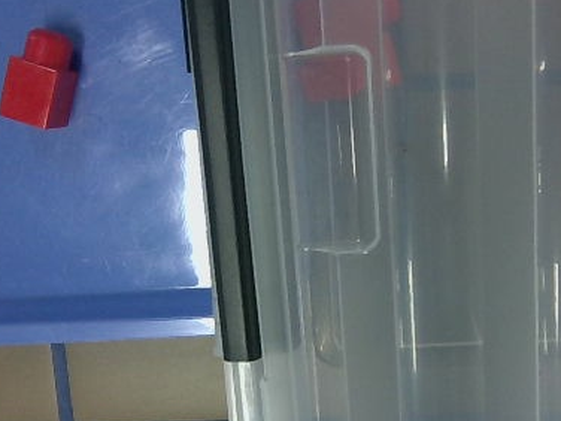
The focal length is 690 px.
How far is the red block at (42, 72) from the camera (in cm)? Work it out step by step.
Physical span: about 5.6 cm
Endpoints: (31, 124), (51, 32)
Apparent span = sqrt((51 - 31)^2 + (124 - 32)^2) = 94 px
Distance from the camera = focal length * physical span / apparent span = 690 * 5.6 / 94 = 41.1 cm
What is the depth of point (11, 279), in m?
0.46
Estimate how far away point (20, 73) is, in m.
0.40
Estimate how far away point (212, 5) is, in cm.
25.7
